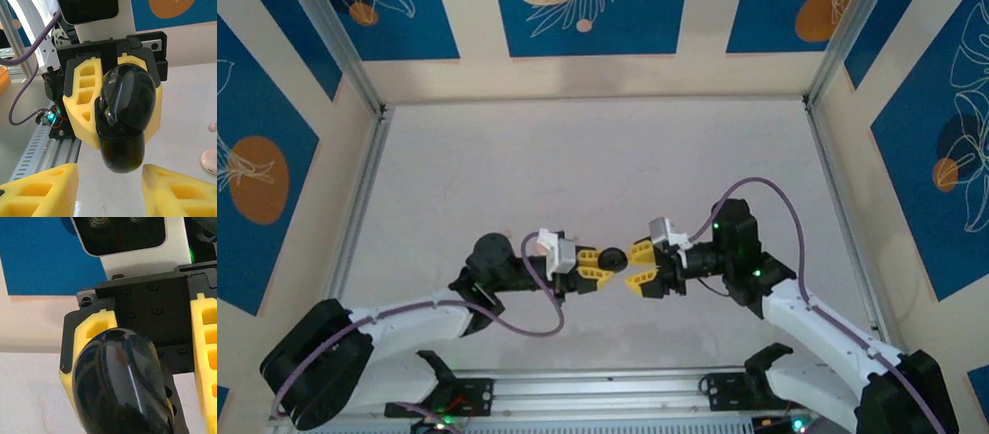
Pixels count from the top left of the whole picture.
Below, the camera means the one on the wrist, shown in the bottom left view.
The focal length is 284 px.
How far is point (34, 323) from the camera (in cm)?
71.0
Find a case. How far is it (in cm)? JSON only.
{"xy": [127, 415], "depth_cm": 6.1}
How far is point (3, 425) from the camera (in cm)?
44.2
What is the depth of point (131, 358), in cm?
6.8
